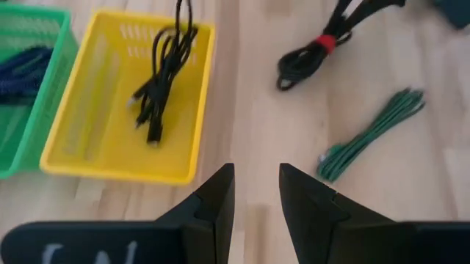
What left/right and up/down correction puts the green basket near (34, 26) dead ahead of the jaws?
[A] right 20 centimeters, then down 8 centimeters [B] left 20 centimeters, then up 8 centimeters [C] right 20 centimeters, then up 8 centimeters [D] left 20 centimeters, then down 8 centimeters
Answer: [B] left 20 centimeters, then up 8 centimeters
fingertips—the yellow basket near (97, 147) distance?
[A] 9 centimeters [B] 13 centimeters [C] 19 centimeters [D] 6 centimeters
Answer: [C] 19 centimeters
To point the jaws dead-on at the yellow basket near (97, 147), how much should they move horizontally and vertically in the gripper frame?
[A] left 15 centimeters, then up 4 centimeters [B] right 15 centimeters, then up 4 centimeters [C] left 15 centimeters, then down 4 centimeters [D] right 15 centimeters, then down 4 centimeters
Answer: [C] left 15 centimeters, then down 4 centimeters
